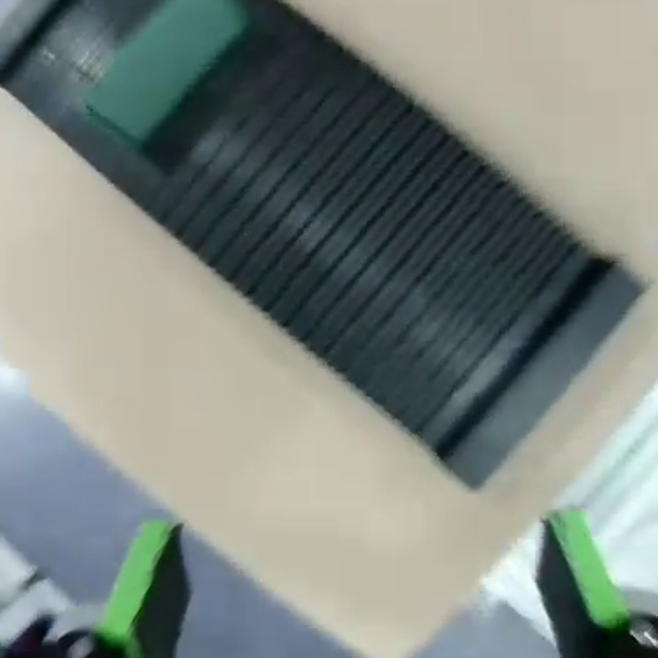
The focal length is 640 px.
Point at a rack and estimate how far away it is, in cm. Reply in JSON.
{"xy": [367, 255], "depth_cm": 40.8}
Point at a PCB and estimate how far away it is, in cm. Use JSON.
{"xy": [165, 51], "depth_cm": 35.5}
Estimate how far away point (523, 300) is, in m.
0.408
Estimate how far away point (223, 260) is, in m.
0.412
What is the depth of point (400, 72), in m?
0.420
